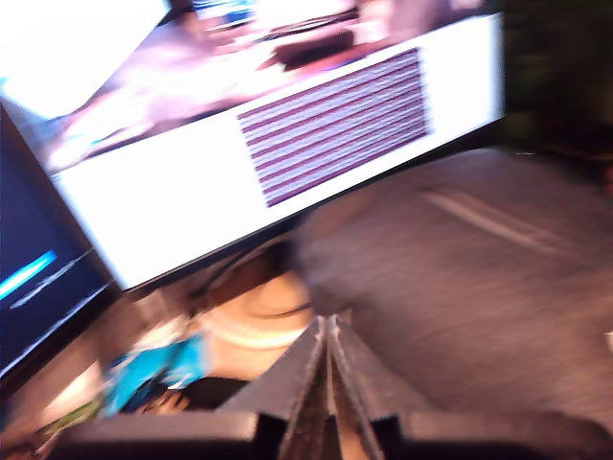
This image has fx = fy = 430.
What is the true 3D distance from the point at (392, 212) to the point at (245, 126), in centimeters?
18.3
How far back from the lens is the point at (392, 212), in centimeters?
39.9
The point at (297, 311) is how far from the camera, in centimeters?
57.0
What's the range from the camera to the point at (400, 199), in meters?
0.413
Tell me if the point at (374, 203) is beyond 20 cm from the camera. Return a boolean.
True
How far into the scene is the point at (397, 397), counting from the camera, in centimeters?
8.4
